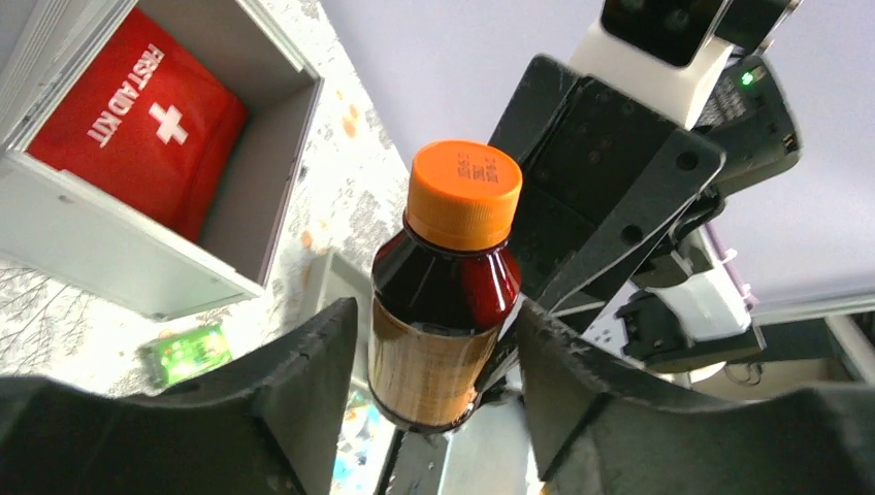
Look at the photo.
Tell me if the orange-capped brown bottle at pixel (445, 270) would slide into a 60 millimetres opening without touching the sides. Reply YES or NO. YES.
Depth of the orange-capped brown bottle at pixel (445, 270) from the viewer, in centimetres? It's 11.5 centimetres away.
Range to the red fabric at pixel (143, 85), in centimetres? Approximately 35.6 centimetres.
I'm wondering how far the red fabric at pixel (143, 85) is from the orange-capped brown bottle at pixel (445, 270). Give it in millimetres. About 369 millimetres, straight-line.
